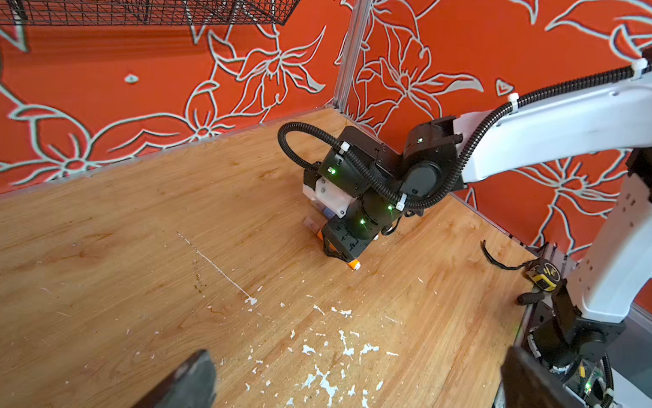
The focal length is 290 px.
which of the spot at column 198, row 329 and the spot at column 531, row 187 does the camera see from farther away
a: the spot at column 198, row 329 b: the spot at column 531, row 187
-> b
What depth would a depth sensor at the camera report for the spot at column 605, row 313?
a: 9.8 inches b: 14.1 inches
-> b
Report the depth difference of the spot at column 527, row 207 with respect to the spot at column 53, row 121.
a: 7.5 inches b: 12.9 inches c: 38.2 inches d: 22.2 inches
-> a
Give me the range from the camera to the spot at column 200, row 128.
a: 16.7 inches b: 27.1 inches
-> b
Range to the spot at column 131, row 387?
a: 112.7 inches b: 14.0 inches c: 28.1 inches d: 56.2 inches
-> b
